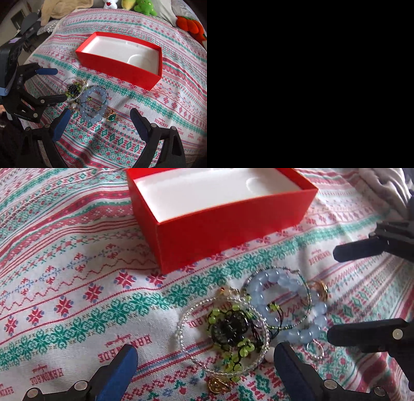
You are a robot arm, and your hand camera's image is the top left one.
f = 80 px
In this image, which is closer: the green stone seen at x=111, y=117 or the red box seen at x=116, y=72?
the green stone

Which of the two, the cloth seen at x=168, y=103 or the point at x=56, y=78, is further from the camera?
the point at x=56, y=78

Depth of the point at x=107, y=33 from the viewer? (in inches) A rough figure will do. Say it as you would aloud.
seven inches

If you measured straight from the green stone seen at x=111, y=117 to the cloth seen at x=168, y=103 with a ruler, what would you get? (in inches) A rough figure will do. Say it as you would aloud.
five inches

